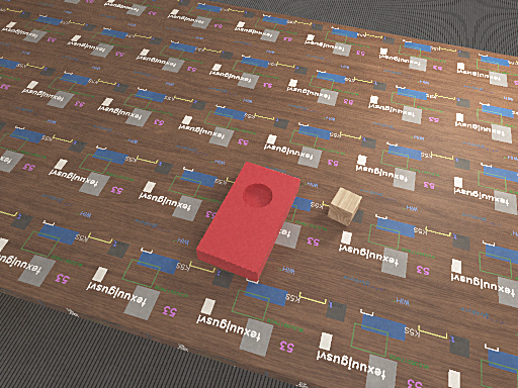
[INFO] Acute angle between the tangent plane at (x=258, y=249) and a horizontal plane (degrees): 0
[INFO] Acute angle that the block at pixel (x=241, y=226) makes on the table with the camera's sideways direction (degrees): 67
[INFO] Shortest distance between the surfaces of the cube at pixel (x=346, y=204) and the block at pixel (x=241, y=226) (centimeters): 5.8
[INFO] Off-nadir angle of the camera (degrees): 36
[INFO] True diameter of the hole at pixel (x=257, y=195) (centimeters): 4.6
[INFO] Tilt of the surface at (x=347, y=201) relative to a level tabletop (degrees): 0
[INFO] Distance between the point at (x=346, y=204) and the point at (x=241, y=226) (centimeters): 16.1
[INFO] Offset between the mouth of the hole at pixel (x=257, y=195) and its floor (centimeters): 1.3
